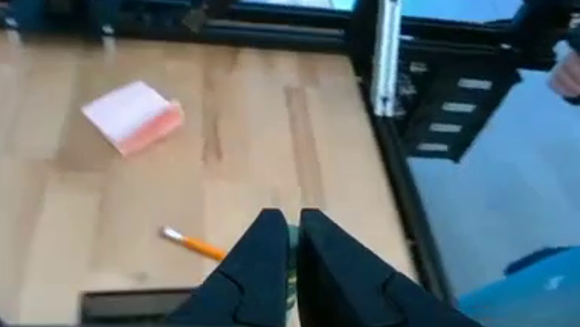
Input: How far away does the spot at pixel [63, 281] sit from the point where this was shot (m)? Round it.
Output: Roughly 0.38 m.
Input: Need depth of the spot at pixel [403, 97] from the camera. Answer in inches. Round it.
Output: The depth is 29 in.
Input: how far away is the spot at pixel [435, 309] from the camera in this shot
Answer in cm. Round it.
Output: Depth: 7 cm.
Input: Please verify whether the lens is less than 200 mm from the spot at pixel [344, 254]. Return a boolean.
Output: true
